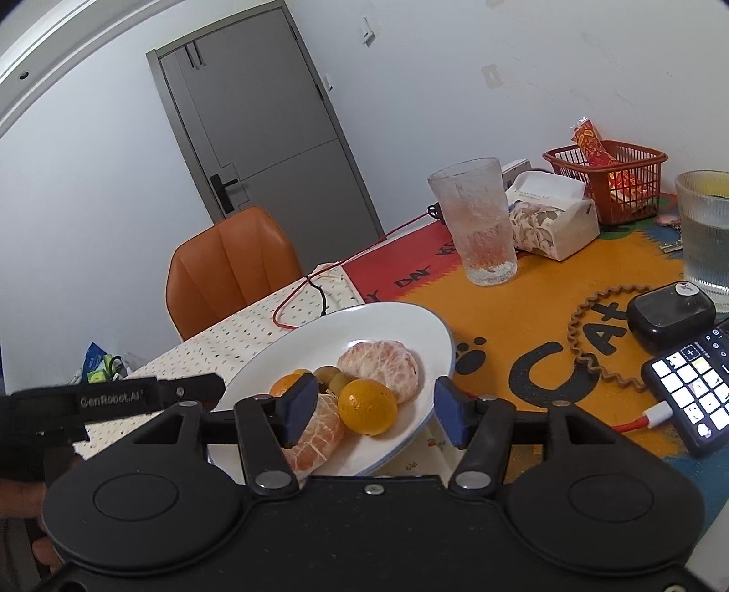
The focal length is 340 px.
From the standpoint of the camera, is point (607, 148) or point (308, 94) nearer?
point (607, 148)

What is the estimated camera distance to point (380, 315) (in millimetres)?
316

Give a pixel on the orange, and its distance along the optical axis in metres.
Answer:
(368,406), 0.211 metres

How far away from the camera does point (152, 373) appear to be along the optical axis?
1.724 feet

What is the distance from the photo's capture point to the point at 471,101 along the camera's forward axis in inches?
29.43

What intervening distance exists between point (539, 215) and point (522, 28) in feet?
1.53

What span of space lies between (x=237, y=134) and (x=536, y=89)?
1.66 meters

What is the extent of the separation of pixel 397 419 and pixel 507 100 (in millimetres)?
732

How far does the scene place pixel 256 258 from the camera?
1.04 meters

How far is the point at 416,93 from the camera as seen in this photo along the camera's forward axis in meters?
0.95

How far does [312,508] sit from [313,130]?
2054mm

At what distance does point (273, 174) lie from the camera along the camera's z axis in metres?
1.80

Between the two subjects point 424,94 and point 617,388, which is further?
point 424,94

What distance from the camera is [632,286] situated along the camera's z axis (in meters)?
0.25

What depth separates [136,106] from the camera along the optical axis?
138.4cm

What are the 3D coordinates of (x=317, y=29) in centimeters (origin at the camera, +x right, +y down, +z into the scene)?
(-29.4, -137.5, 130.5)

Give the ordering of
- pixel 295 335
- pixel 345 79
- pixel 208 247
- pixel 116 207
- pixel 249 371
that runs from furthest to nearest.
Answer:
pixel 116 207 → pixel 345 79 → pixel 208 247 → pixel 295 335 → pixel 249 371

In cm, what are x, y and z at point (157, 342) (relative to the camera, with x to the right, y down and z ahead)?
(-139.3, 27.1, 184.3)
